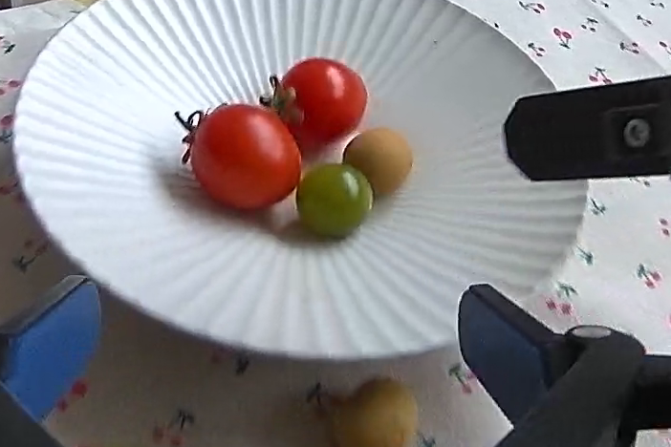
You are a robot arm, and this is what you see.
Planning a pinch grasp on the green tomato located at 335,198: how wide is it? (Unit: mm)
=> 27 millimetres or so.
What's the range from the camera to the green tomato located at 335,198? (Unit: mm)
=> The depth is 246 millimetres.
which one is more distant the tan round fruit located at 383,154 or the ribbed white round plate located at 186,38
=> The ribbed white round plate is deeper.
